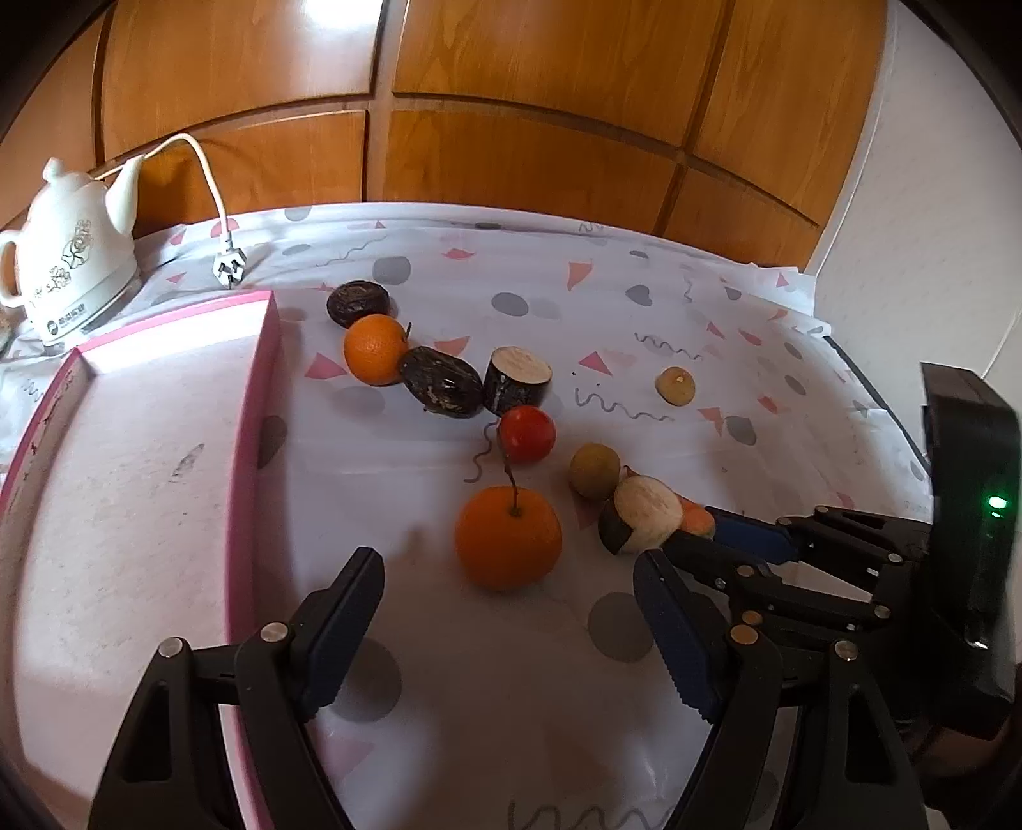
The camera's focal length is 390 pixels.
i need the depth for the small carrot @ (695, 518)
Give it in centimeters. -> roughly 16.9 centimeters
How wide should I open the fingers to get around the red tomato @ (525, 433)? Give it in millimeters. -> roughly 28 millimeters
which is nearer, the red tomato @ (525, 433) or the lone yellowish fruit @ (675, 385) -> the red tomato
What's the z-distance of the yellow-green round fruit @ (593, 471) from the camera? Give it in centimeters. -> roughly 18.1 centimeters
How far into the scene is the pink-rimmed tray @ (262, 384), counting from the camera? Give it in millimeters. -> roughly 175 millimeters
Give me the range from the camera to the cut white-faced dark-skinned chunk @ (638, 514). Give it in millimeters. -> roughly 162 millimeters
